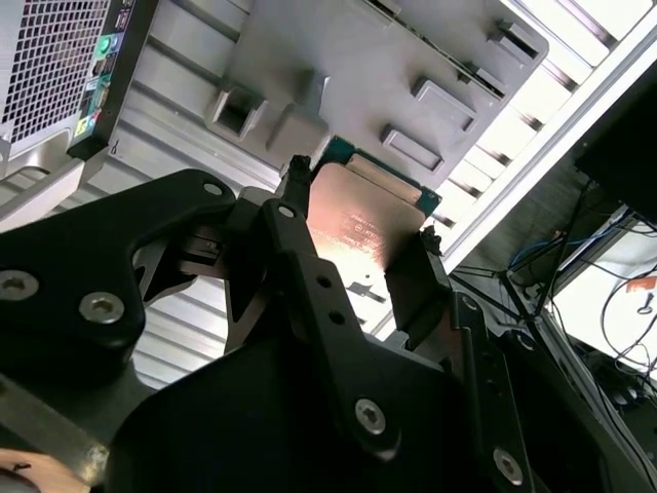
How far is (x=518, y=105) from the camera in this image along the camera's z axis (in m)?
0.35

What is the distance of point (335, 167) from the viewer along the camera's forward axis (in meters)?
0.13

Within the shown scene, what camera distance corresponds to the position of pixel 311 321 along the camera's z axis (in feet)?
0.24

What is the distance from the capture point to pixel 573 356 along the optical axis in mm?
1105

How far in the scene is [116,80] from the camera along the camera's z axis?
32.8cm

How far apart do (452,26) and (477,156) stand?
117mm

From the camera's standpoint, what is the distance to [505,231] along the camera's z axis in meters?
1.41

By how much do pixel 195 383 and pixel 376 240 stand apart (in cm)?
9.8

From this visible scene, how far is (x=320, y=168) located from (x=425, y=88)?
235 mm

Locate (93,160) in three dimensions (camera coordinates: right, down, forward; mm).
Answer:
(-200, -72, 347)

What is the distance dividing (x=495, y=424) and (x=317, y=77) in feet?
0.98

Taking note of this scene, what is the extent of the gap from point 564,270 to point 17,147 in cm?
144.5

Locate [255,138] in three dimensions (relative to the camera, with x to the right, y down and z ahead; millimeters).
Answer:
(-64, -96, 367)

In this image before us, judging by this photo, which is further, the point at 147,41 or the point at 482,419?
the point at 147,41

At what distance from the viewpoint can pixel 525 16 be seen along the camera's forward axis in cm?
31.4

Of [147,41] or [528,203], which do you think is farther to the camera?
[528,203]

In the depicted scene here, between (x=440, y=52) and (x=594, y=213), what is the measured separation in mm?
1271

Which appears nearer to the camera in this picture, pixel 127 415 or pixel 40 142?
pixel 127 415

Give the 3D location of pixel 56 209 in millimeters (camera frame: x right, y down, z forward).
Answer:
(-276, -37, 413)

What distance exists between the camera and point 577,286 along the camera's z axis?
4.404 ft

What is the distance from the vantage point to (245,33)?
321mm

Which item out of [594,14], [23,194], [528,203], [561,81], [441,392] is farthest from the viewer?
[528,203]

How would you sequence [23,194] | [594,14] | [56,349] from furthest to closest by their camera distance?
[594,14] → [23,194] → [56,349]
